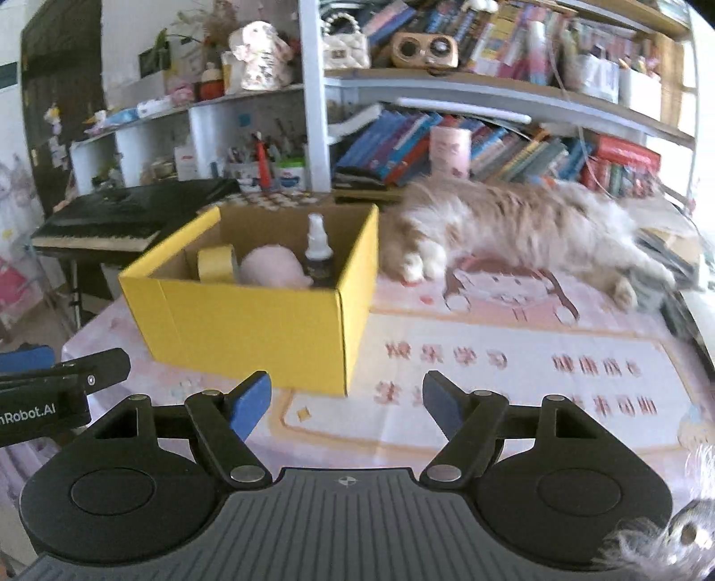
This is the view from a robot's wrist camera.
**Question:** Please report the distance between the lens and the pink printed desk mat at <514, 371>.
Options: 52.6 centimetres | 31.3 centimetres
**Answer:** 31.3 centimetres

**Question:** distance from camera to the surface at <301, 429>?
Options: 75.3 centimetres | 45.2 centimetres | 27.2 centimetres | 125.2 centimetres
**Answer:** 27.2 centimetres

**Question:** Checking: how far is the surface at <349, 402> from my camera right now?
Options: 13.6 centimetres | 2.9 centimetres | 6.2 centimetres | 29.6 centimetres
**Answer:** 29.6 centimetres

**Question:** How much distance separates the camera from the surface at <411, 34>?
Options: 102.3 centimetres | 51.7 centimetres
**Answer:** 51.7 centimetres

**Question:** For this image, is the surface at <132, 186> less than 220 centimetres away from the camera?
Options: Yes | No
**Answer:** Yes

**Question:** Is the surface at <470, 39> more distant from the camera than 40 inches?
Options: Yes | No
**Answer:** No

